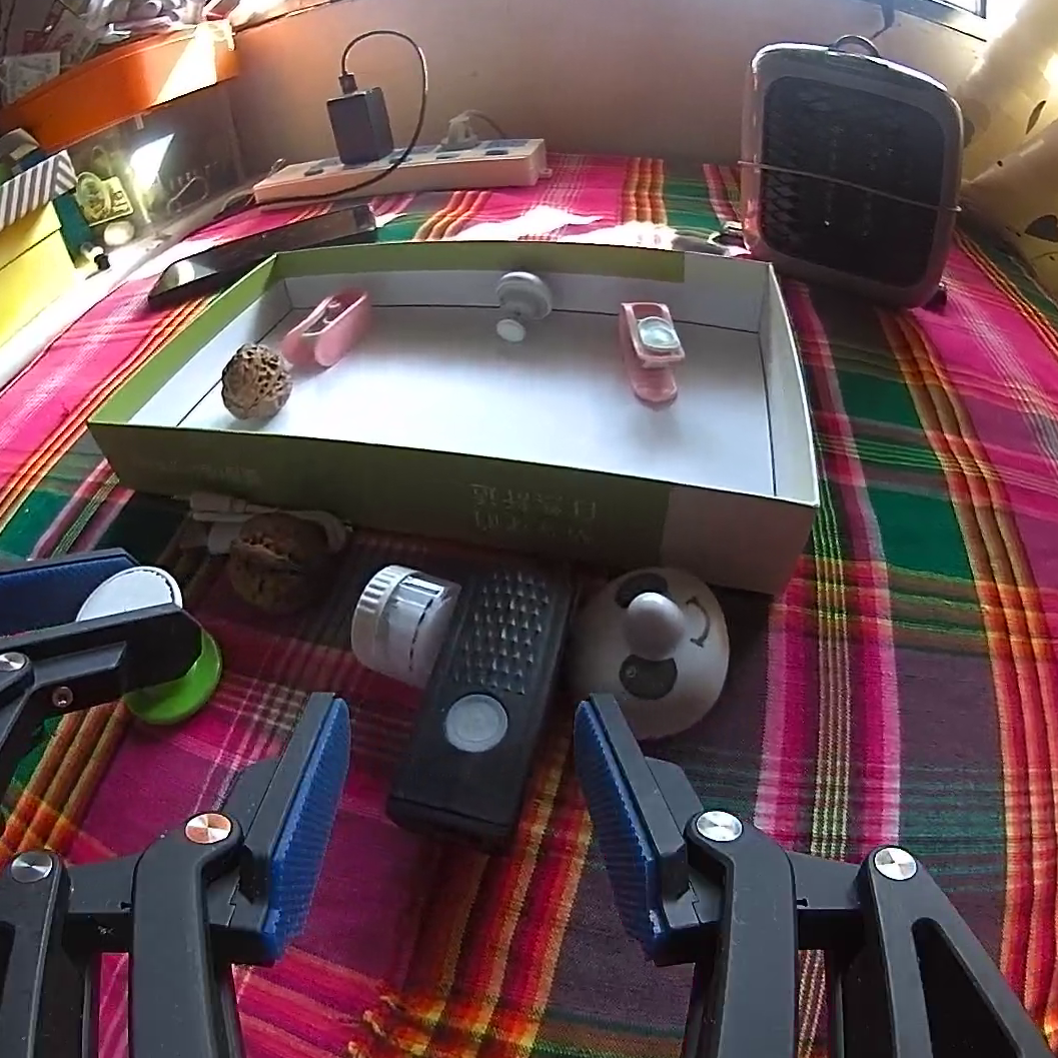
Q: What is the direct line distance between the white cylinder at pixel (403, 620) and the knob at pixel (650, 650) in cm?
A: 5.5cm
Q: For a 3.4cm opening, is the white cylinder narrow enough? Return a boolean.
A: true
